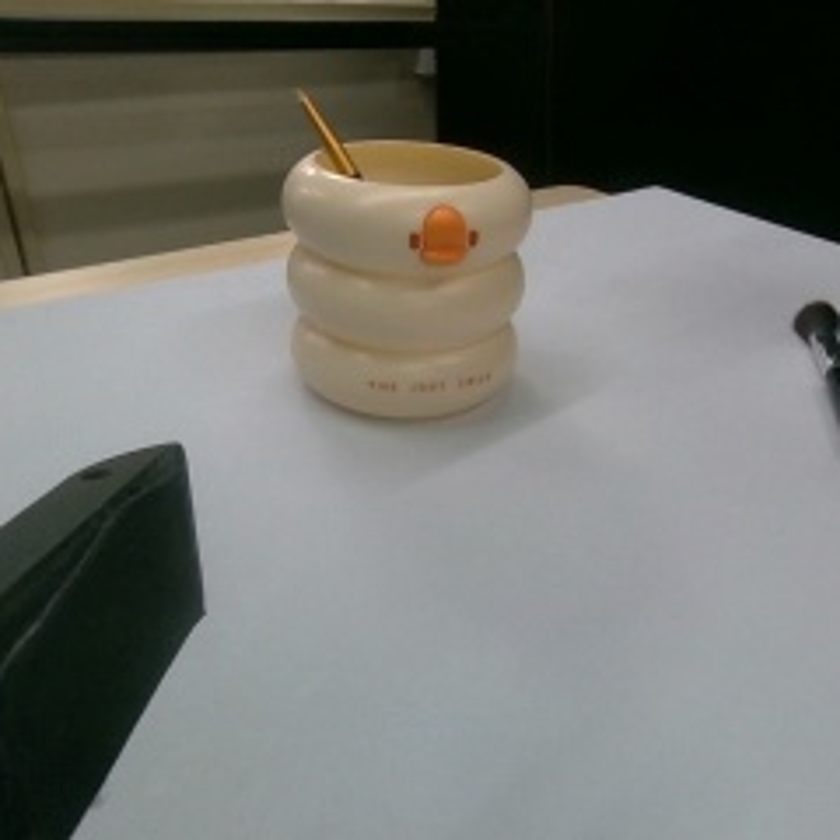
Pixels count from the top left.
Query: Grasp planning: width of the cup? No need to be exact.
Result: 10 centimeters.
